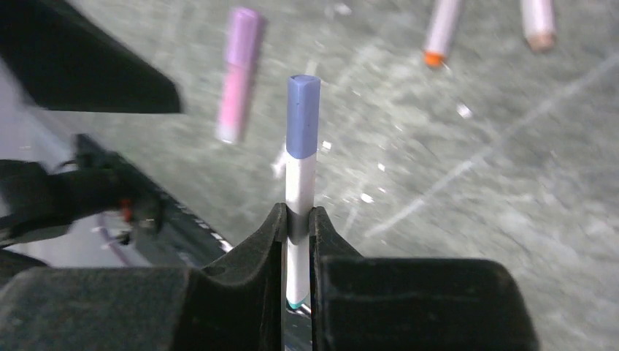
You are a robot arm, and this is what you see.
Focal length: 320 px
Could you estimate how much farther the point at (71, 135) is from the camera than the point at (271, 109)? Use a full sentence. Measured from the camera, the point at (71, 135) sits behind the point at (271, 109) by 201mm.
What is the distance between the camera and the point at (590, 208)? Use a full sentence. The distance between the camera and the point at (590, 208) comes out to 181mm.
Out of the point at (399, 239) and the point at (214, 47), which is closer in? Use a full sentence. Between the point at (399, 239) and the point at (214, 47), the one more in the foreground is the point at (399, 239).
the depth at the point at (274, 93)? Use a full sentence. The camera sees the point at (274, 93) at a depth of 274mm.
